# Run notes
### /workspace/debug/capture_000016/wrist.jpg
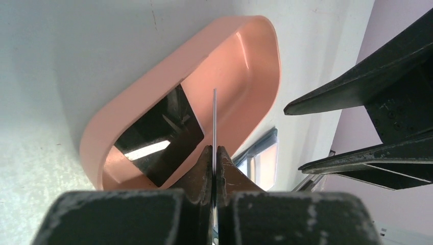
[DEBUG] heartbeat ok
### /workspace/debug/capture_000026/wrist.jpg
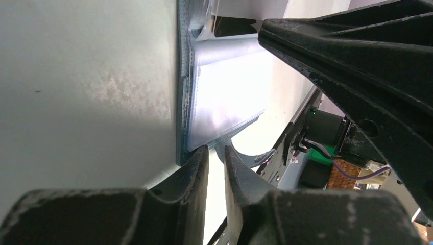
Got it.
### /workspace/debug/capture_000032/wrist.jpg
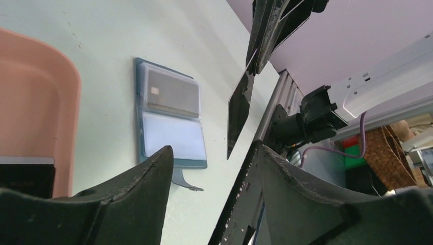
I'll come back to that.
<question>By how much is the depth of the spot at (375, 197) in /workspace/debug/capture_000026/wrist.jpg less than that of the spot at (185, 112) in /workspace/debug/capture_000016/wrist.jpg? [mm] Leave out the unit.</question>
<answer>164</answer>
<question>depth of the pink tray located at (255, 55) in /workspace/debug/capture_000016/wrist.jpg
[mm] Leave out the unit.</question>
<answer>226</answer>
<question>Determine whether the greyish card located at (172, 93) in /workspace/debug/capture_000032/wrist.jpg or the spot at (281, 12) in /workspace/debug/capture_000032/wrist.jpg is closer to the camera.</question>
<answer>spot at (281, 12) in /workspace/debug/capture_000032/wrist.jpg</answer>
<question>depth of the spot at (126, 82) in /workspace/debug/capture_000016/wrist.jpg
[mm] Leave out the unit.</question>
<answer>155</answer>
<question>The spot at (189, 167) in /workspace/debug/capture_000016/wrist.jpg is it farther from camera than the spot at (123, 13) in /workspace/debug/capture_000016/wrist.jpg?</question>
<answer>Yes</answer>
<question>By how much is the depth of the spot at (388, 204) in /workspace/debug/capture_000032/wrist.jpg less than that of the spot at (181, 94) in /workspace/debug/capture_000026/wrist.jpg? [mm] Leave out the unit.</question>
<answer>76</answer>
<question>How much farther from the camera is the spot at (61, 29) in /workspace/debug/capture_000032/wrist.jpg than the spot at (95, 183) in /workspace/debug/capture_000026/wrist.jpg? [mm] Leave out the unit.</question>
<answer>160</answer>
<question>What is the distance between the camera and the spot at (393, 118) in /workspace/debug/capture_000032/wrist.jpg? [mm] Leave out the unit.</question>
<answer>659</answer>
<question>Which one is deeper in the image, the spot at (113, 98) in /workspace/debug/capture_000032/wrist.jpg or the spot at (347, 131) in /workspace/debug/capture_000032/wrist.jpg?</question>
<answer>spot at (347, 131) in /workspace/debug/capture_000032/wrist.jpg</answer>
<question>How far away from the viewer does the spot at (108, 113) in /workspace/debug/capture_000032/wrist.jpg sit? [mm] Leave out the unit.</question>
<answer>254</answer>
